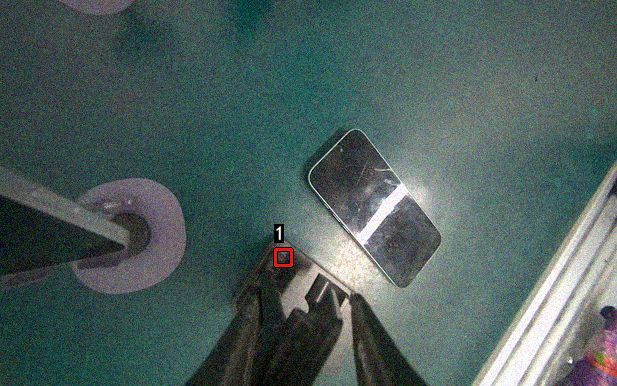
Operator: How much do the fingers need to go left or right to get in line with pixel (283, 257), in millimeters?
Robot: 16mm to the left to line up with pixel (283, 257).
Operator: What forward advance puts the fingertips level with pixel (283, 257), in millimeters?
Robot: About 76mm, forward only.
